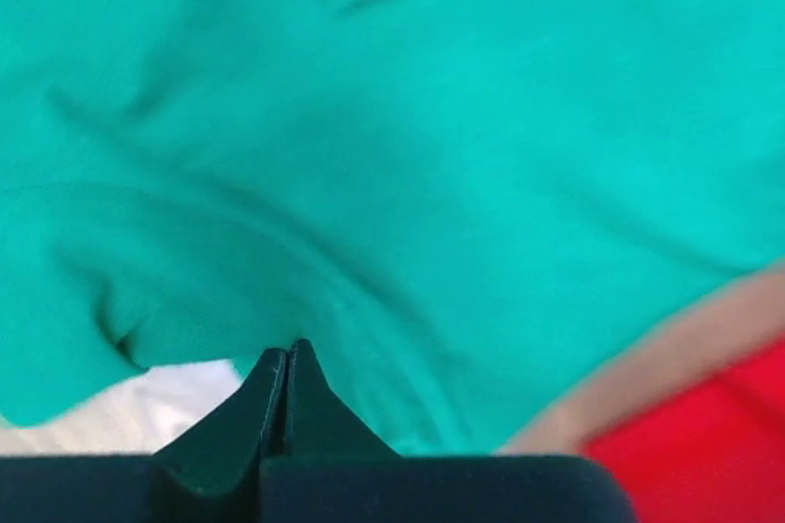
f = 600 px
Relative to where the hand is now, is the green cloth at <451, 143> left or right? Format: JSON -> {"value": "right"}
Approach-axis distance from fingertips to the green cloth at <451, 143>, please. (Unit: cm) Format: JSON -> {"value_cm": 5.8}
